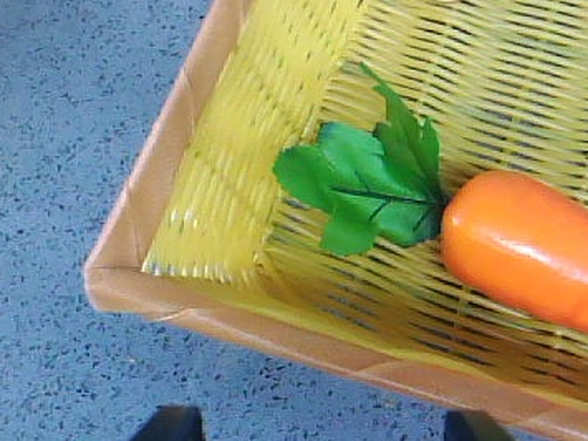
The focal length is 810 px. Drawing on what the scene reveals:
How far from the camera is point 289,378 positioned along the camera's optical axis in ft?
0.953

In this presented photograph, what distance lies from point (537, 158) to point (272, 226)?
107 mm

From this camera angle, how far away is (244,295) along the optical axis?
0.806ft

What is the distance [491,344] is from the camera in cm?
27.7

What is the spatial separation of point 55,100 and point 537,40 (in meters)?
0.201

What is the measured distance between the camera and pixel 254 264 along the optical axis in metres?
0.284

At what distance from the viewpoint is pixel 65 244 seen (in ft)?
1.041

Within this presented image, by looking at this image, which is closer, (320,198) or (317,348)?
(317,348)

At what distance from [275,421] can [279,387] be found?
0.042ft

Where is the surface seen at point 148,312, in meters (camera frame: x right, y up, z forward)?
(-0.039, -0.025, 0.218)

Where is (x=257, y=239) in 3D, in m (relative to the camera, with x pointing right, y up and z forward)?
(-0.013, -0.007, 0.288)

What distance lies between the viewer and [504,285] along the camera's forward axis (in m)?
0.268

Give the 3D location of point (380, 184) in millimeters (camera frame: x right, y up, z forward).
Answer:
(30, 12, 282)

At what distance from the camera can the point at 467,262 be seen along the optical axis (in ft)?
0.883

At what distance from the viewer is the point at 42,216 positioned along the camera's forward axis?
1.059 feet

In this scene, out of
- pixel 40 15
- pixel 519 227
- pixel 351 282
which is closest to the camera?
pixel 519 227

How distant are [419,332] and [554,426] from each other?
0.263ft

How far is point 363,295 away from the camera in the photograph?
285mm

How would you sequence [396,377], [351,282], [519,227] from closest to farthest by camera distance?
1. [396,377]
2. [519,227]
3. [351,282]

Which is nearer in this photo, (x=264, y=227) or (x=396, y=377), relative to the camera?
(x=396, y=377)

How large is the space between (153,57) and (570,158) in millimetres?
177

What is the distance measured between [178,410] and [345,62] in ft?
0.803

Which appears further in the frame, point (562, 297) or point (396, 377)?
point (562, 297)
